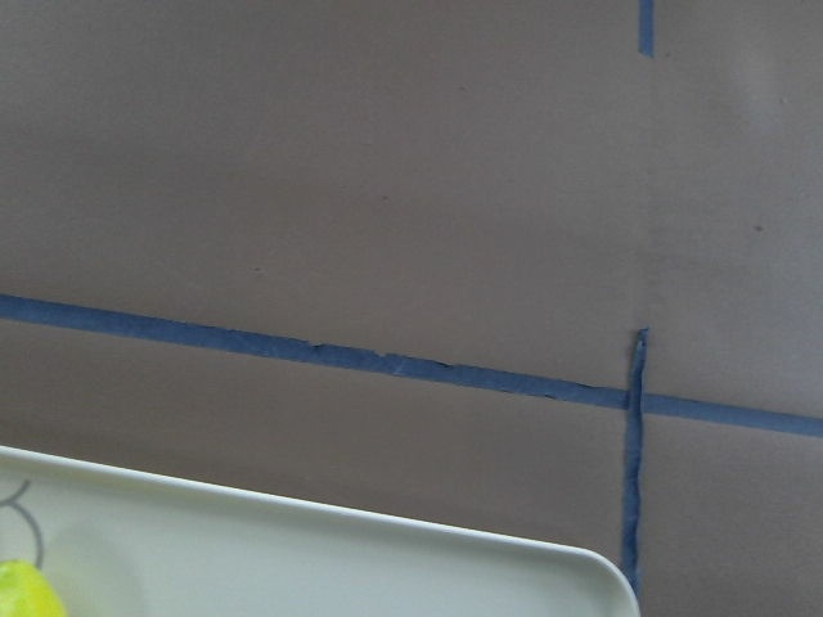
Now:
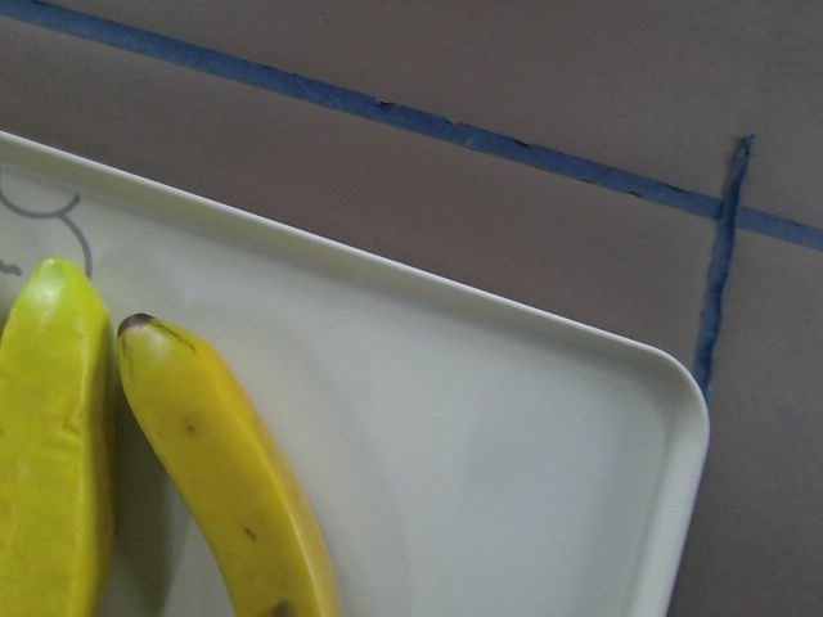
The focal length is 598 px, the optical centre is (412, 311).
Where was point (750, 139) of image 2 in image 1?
[645, 331]
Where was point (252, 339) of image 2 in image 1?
[207, 599]
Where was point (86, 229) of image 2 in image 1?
[36, 512]
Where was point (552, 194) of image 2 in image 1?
[477, 408]
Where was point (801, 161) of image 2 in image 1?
[691, 344]
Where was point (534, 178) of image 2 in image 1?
[459, 395]
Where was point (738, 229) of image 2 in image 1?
[645, 415]
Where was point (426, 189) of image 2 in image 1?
[362, 421]
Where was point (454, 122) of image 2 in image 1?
[382, 354]
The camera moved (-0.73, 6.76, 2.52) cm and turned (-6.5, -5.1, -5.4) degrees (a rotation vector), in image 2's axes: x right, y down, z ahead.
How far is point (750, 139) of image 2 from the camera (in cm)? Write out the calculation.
Same point in image 1: (645, 331)
Lens distortion: small
Without the rotation = (645, 331) rotated by (6.5, 5.1, 5.4) degrees = (709, 288)
Disparity in y = 288 - 139 = 149 px
Pixels from centre = 288 - 311 = -23 px
Depth = (focal length × move down - pixels from centre × move ahead) / disparity = (598 × 6.76 - (-23) × 2.52) / 149 = (4042.48 - (-57.96)) / 149 = 4100.44 / 149 = 27.5 cm
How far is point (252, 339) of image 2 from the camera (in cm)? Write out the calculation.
Same point in image 1: (207, 599)
Lens distortion: small
Without the rotation = (207, 599) rotated by (6.5, 5.1, 5.4) degrees = (251, 497)
Disparity in y = 497 - 339 = 158 px
Pixels from centre = 497 - 311 = 186 px
Depth = (focal length × move down - pixels from centre × move ahead) / disparity = (598 × 6.76 - 186 × 2.52) / 158 = (4042.48 - 468.72) / 158 = 3573.76 / 158 = 22.6 cm
